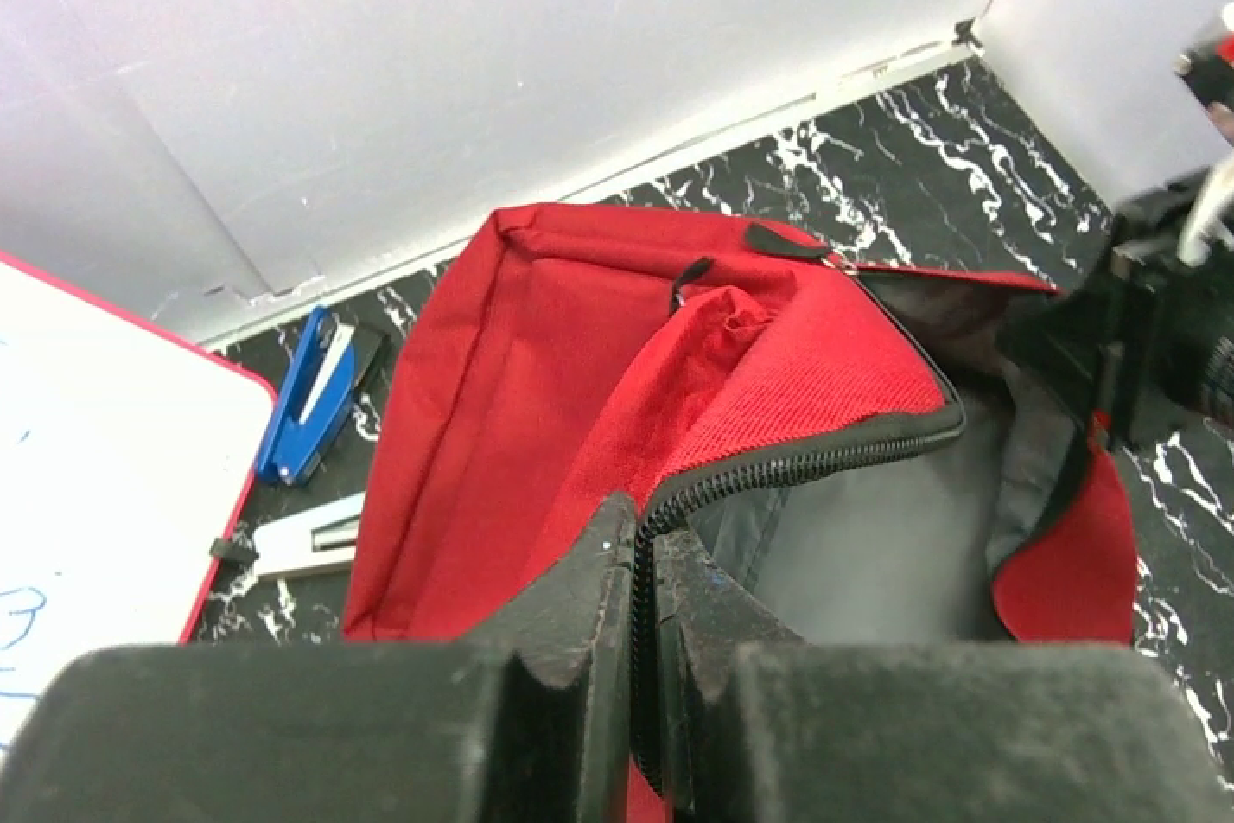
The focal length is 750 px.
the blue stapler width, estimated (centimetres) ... 5.5
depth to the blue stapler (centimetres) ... 61.4
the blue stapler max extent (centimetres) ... 13.9
